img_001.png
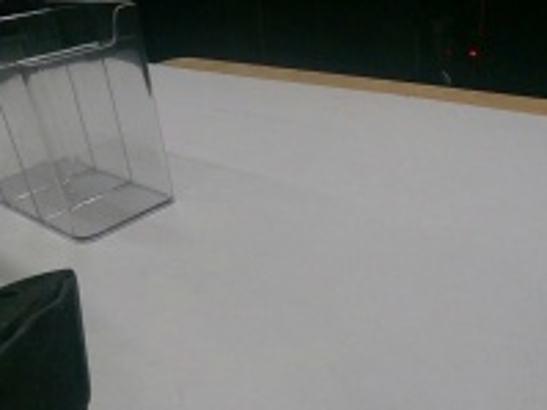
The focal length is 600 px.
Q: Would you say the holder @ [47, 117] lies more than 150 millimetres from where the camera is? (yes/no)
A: Yes.
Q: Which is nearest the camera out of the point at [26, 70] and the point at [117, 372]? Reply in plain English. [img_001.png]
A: In the comparison between the point at [26, 70] and the point at [117, 372], the closer to the camera is the point at [117, 372].
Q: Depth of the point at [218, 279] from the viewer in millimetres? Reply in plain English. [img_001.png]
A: The estimated depth of the point at [218, 279] from the camera is 254 millimetres.
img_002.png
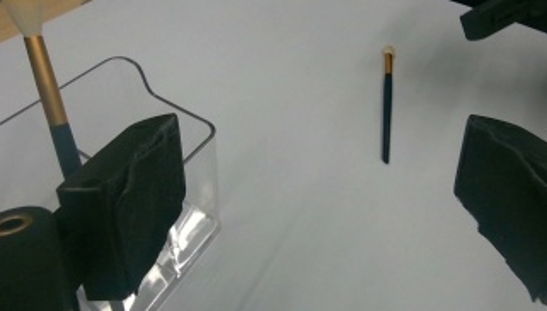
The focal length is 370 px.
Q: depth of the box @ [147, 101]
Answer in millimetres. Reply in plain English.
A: The box @ [147, 101] sits 190 millimetres from the camera.
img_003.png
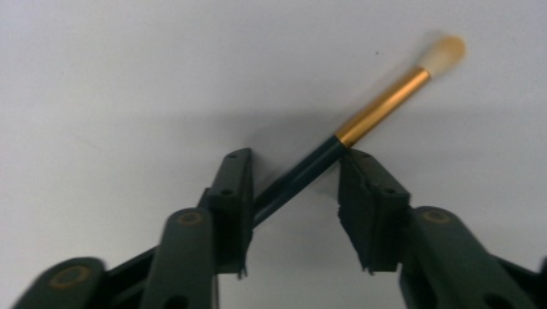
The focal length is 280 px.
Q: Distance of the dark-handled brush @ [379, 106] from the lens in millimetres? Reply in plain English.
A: In this image, the depth of the dark-handled brush @ [379, 106] is roughly 98 millimetres.
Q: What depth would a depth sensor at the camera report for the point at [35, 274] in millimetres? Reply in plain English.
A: From where the picture was taken, the point at [35, 274] is about 122 millimetres away.
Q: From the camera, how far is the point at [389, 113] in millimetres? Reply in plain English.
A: The point at [389, 113] is at a depth of 99 millimetres.
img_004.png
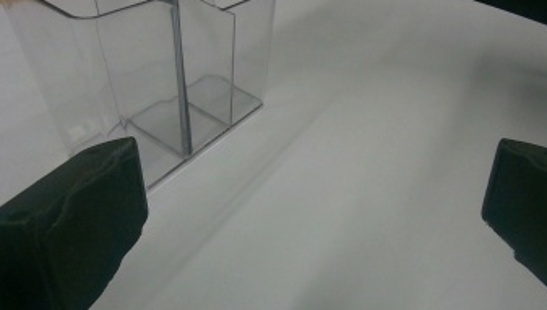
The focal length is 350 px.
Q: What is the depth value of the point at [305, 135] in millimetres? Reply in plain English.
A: The point at [305, 135] is at a depth of 254 millimetres.
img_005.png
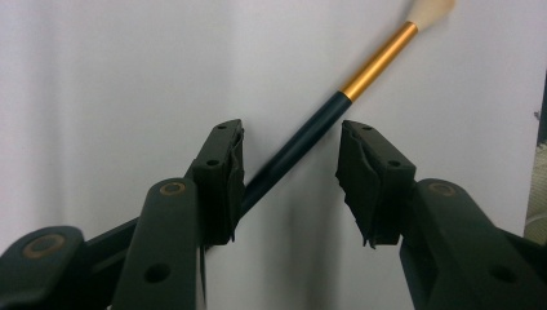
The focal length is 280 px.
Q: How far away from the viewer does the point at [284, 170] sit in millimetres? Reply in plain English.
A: In camera coordinates, the point at [284, 170] has a depth of 108 millimetres.
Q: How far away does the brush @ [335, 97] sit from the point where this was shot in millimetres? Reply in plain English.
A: The depth of the brush @ [335, 97] is 107 millimetres.
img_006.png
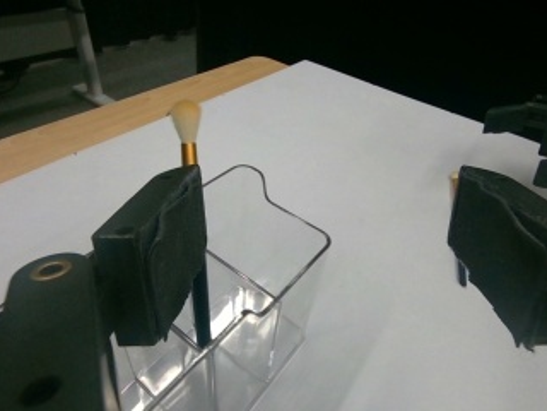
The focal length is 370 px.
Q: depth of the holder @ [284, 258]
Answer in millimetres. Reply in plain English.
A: The holder @ [284, 258] sits 203 millimetres from the camera.
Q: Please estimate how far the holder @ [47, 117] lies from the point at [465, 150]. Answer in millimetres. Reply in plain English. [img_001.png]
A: The distance separating the holder @ [47, 117] and the point at [465, 150] is roughly 230 millimetres.
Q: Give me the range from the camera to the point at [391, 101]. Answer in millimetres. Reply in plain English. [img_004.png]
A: Along the camera's viewing axis, the point at [391, 101] is 299 millimetres out.
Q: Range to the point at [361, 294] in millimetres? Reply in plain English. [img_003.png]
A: The estimated depth of the point at [361, 294] from the camera is 127 millimetres.
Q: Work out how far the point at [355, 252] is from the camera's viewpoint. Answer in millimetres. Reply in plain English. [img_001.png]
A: The distance between the lens and the point at [355, 252] is 262 millimetres.
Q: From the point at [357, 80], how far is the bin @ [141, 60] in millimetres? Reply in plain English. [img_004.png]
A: The distance separating the point at [357, 80] and the bin @ [141, 60] is roughly 212 millimetres.
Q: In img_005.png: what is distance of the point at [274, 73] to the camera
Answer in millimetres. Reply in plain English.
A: From the lens, the point at [274, 73] is about 106 millimetres away.
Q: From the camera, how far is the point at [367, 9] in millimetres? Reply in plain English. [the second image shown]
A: From where the picture was taken, the point at [367, 9] is about 440 millimetres away.
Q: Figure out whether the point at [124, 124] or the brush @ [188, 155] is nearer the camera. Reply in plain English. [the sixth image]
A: Of the brush @ [188, 155] and the point at [124, 124], nearest the camera position is the brush @ [188, 155].
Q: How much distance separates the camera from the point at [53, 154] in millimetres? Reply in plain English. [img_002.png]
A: Seen from the camera, the point at [53, 154] lies at a depth of 175 millimetres.
